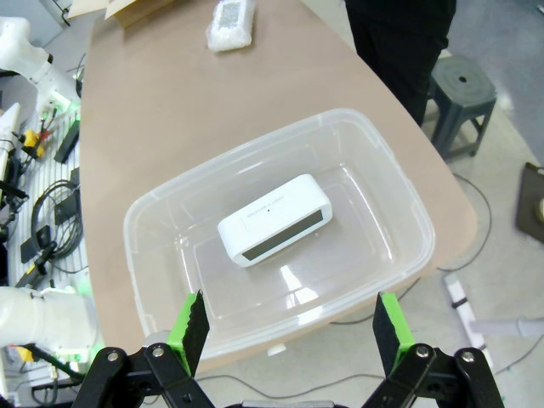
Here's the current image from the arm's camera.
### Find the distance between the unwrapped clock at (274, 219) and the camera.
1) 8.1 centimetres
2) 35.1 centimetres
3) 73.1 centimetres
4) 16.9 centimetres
2) 35.1 centimetres

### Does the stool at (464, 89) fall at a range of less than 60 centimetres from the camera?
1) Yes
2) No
2) No

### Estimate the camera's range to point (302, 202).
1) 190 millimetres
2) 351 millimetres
2) 351 millimetres

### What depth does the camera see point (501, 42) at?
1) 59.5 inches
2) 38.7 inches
1) 59.5 inches

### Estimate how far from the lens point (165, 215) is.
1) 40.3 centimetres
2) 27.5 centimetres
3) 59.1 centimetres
1) 40.3 centimetres

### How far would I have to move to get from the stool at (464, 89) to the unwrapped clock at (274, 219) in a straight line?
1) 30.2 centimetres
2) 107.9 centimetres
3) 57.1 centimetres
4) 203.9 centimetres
2) 107.9 centimetres

